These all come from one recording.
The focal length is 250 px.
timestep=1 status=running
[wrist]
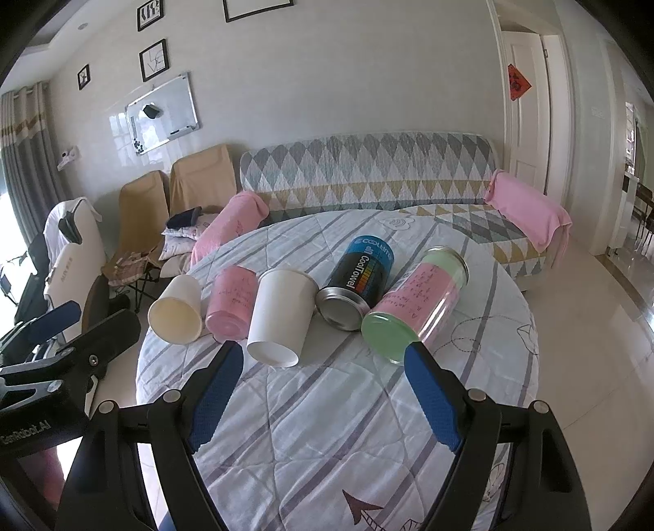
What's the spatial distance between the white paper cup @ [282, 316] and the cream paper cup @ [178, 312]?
0.140 m
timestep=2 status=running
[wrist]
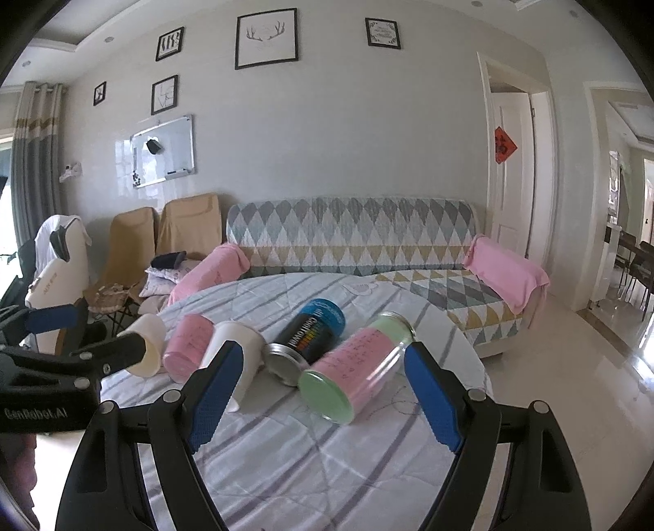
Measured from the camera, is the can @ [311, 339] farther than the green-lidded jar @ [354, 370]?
Yes
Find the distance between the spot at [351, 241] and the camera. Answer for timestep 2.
1.406 m
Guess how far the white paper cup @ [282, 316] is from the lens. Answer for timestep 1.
0.237 m
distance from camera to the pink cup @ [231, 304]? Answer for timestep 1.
0.266 m
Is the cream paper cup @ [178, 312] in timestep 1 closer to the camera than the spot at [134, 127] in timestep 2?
Yes
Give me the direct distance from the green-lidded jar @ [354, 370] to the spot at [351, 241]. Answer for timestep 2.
1.236 m
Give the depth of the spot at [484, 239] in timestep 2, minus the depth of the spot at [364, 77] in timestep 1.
0.214 m
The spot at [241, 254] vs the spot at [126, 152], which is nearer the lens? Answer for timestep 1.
The spot at [241, 254]
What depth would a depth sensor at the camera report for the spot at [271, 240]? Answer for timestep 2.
1.397 m
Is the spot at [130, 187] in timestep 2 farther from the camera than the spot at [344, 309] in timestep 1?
Yes
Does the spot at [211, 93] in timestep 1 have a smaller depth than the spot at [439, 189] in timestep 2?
Yes
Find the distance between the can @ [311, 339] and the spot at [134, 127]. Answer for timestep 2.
2.097 m
